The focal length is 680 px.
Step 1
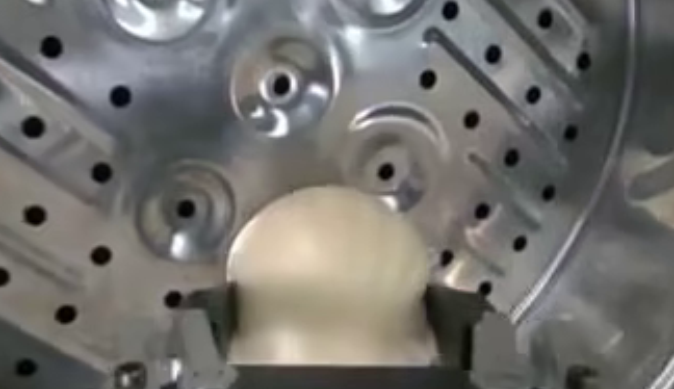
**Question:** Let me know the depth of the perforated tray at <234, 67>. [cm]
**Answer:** 22.0 cm.

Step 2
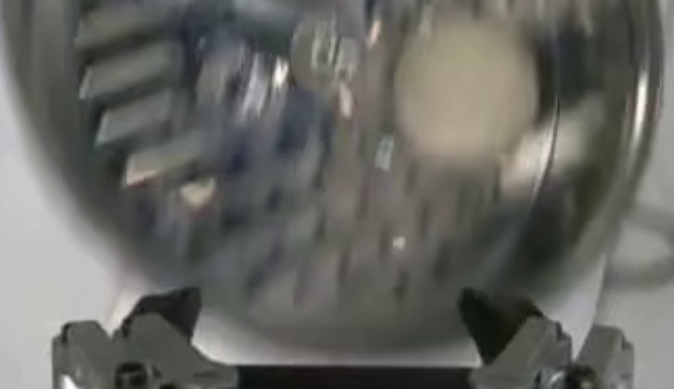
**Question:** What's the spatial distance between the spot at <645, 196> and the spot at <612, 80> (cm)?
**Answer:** 28.9 cm.

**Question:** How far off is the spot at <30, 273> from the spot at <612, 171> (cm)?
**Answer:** 34.6 cm.

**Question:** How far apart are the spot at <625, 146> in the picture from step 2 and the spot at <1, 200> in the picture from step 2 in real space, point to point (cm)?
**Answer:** 36.6 cm.

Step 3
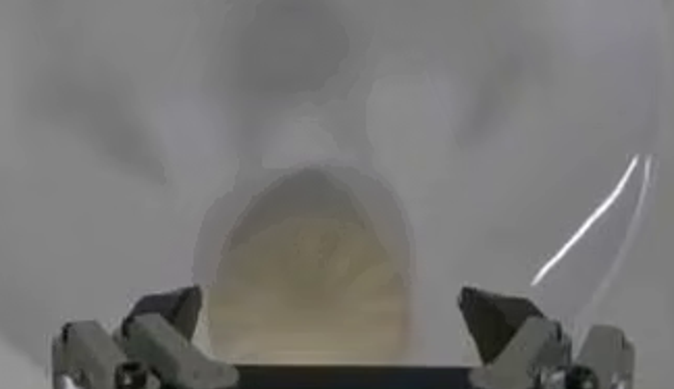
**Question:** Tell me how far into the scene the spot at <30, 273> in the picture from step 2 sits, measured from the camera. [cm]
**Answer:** 43.0 cm.

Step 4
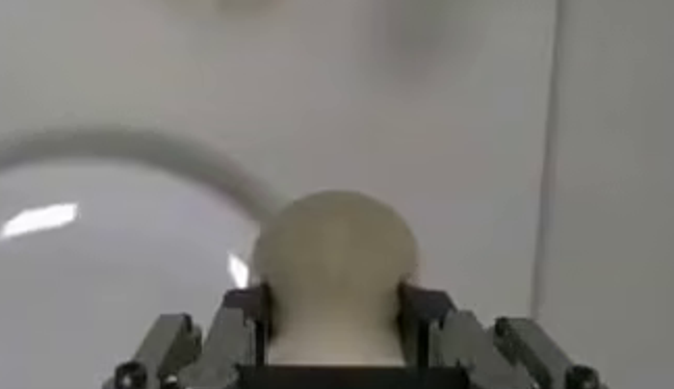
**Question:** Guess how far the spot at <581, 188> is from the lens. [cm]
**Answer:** 54.6 cm.

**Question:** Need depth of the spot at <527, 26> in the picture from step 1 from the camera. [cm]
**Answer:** 25.5 cm.

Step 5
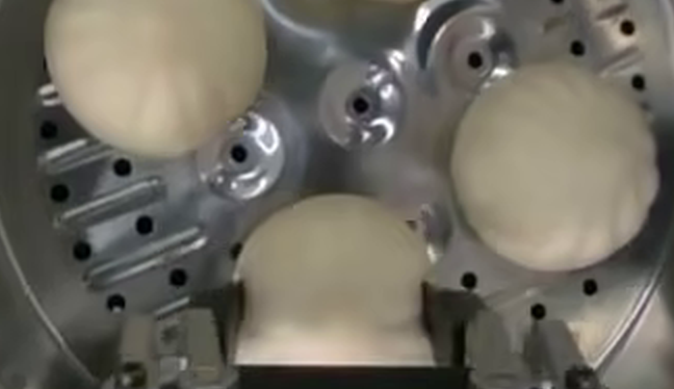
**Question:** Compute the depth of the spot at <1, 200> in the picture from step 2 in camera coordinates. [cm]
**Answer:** 42.7 cm.

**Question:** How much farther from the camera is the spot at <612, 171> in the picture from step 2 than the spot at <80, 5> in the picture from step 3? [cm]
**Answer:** 4.7 cm.

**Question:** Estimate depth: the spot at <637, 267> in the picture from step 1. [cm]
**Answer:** 25.5 cm.

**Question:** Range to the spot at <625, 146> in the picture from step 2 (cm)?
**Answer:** 31.8 cm.

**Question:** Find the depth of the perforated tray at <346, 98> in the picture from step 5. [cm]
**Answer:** 26.3 cm.

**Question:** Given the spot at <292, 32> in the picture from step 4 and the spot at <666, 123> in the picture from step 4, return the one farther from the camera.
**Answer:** The spot at <666, 123> in the picture from step 4.

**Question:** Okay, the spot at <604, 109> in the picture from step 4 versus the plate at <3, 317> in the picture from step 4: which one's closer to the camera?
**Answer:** The plate at <3, 317> in the picture from step 4.

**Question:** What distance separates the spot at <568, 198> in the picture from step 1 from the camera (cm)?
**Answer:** 28.3 cm.

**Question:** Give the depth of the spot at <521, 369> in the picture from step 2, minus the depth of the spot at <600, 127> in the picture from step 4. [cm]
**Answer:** -38.6 cm.

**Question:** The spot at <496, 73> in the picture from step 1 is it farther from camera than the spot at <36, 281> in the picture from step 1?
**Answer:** Yes.

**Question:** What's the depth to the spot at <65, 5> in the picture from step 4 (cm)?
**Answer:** 43.8 cm.

